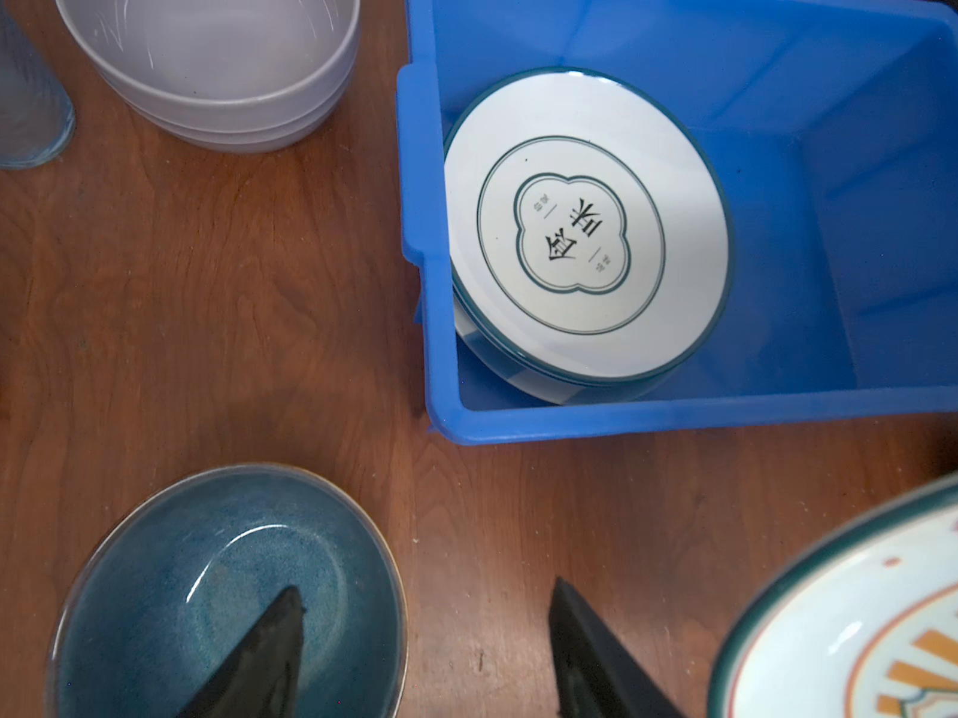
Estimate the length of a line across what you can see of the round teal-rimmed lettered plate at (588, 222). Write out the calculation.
Physical size ≈ 20.0 cm
Opposite edges: (581, 70), (597, 386)
Apparent size = √((597 − 581)² + (386 − 70)²) = 316 px
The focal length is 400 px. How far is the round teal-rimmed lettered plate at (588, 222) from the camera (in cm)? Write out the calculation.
Depth = focal length × physical size / apparent size = 400 × 20.0 / 316 = 25.3 cm
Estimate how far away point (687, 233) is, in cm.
27.2
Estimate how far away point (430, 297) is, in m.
0.171
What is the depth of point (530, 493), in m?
0.261
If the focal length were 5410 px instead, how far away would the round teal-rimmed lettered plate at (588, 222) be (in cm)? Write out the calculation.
Depth = focal length × physical size / apparent size = 5410 × 20.0 / 316 = 342.4 cm
